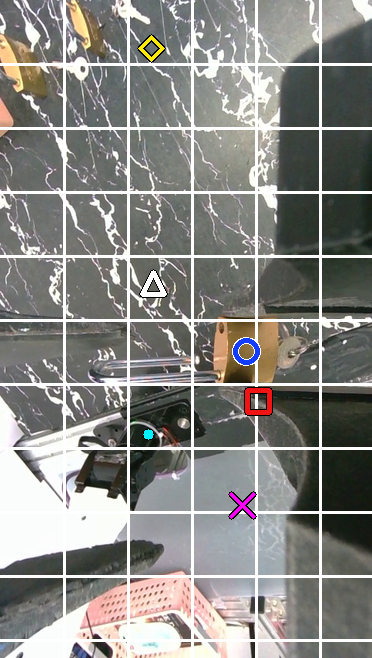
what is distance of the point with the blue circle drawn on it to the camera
14.2 cm.
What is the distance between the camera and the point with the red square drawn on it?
10.2 cm.
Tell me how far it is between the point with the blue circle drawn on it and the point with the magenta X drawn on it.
53.3 cm.
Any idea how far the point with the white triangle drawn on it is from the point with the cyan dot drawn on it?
23.2 cm.
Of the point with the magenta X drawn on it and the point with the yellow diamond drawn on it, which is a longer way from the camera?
The point with the magenta X drawn on it.
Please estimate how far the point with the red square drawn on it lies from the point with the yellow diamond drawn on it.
38.4 cm.
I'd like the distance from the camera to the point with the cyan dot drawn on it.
51.4 cm.
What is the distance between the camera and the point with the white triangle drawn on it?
44.2 cm.
